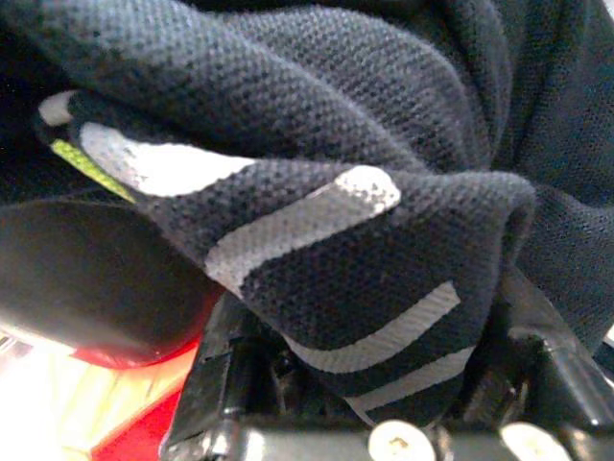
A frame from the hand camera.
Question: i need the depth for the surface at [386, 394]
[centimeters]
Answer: 6.1 cm.

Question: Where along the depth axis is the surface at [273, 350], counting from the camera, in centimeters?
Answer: 6.4 cm.

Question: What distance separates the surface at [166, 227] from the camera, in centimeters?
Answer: 5.1 cm.

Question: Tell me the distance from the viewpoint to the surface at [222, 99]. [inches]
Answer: 1.9 in.

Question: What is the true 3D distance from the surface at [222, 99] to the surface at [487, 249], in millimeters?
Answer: 40 mm.

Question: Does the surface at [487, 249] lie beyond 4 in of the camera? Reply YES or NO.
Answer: NO.

